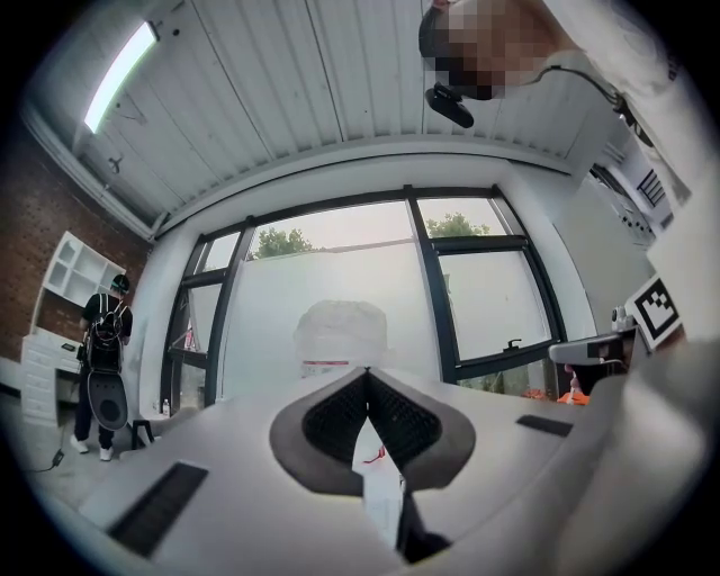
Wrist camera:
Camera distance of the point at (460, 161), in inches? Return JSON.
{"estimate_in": 45}
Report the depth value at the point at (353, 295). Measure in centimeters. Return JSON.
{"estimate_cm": 115}
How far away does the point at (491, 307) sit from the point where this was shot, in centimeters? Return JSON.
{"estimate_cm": 94}
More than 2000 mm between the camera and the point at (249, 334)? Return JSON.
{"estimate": false}
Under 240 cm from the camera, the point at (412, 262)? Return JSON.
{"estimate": true}
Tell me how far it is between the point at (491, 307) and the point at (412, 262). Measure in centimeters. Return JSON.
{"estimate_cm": 61}
